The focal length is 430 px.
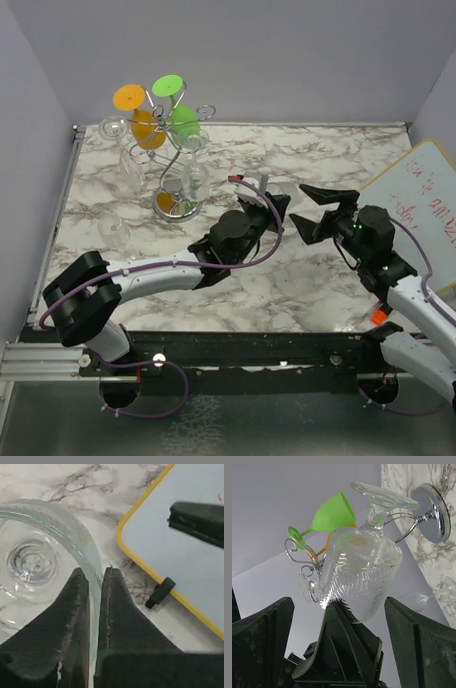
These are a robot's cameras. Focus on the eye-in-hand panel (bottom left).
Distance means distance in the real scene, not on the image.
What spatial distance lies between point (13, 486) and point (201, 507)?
396 millimetres

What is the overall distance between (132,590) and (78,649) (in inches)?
15.70

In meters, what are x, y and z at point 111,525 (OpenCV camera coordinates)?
(0.000, -0.065, 0.540)

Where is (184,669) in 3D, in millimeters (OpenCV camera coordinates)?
(6, 7, 34)

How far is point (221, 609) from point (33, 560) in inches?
12.32

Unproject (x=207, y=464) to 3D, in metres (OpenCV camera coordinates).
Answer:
(0.107, -0.125, 0.466)

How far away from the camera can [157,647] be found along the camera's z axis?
0.08 metres

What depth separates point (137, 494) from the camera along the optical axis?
596 mm

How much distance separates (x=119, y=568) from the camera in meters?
0.50

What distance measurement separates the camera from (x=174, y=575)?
0.48m

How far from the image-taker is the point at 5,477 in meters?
0.52

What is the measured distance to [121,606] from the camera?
108 mm

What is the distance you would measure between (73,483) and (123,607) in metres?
0.47

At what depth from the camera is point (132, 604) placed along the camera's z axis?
4.37 inches

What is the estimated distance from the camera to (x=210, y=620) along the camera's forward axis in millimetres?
473

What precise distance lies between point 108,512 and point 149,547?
0.316ft

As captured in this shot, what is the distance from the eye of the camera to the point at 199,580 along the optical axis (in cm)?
47.3

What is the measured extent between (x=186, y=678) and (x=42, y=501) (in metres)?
0.50
